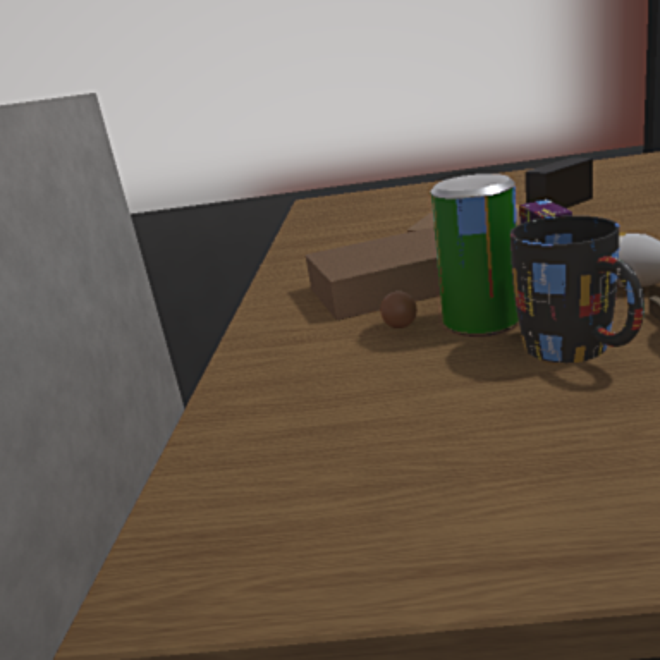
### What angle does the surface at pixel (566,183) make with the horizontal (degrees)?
90

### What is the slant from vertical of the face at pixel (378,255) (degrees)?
90

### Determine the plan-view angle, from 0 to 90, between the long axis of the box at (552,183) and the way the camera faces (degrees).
60

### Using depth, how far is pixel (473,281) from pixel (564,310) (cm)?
8.5

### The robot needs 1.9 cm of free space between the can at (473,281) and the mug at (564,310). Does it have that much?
nope

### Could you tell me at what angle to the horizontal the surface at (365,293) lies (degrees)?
90

